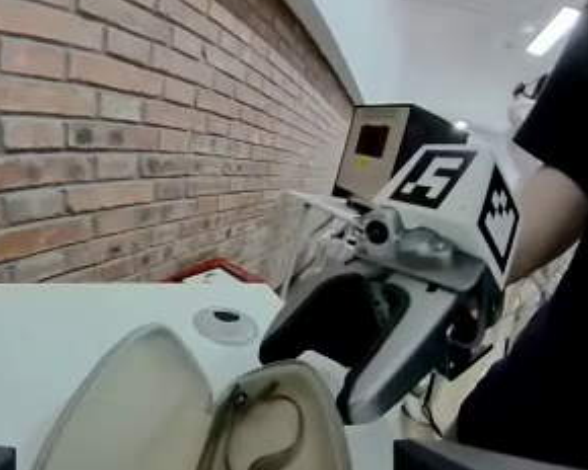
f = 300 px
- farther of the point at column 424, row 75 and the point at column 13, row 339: the point at column 424, row 75
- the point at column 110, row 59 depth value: 479 millimeters
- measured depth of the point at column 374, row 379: 145 millimeters
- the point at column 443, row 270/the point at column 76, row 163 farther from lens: the point at column 76, row 163
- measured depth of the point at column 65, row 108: 419 millimeters
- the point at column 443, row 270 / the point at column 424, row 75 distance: 4233 millimeters
